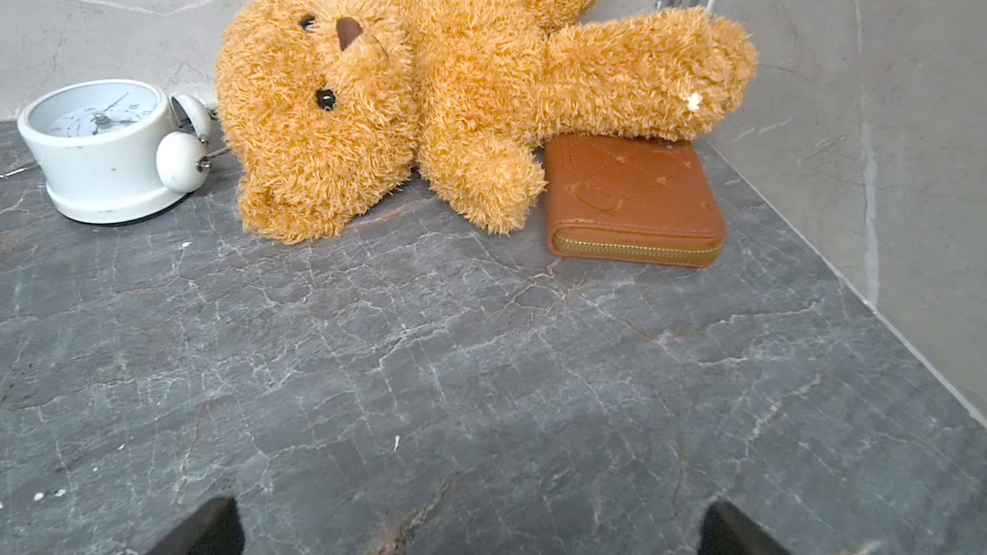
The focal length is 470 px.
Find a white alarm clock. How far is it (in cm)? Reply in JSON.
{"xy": [112, 150], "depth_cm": 25.8}
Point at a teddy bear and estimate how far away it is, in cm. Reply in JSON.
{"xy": [372, 80], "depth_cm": 24.8}
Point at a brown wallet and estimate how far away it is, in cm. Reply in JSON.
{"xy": [633, 208], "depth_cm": 27.6}
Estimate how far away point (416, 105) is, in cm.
27.9
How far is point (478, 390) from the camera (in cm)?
21.8
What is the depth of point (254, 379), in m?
0.218
